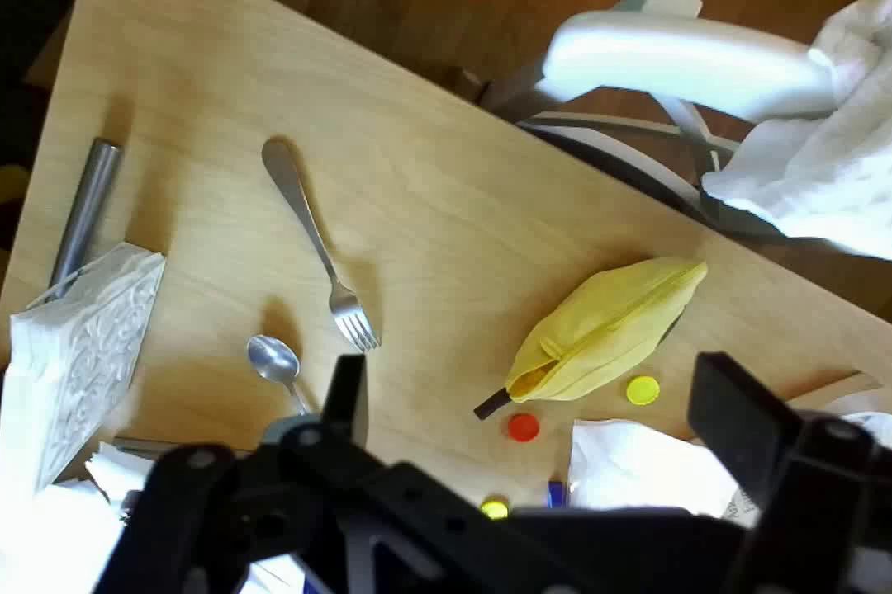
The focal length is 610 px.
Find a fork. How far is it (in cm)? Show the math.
Pixel: (277, 157)
Opposite edges: (268, 139), (366, 351)
Apparent span = √((366 - 268)² + (351 - 139)²) = 234 px
Real span ≈ 21.2 cm
Distance from the camera = focal length × real span / apparent span = 610 × 21.2 / 234 = 55.3 cm
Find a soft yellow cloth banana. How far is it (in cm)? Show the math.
Pixel: (600, 332)
Opposite edges: (560, 304), (621, 373)
Apparent span = √((621 - 560)² + (373 - 304)²) = 92 px
Real span ≈ 8.4 cm
Distance from the camera = focal length × real span / apparent span = 610 × 8.4 / 92 = 55.7 cm
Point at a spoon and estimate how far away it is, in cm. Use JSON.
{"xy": [273, 360], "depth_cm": 57.1}
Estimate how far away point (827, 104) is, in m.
0.391
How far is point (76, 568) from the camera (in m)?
0.688
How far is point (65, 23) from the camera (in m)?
1.135
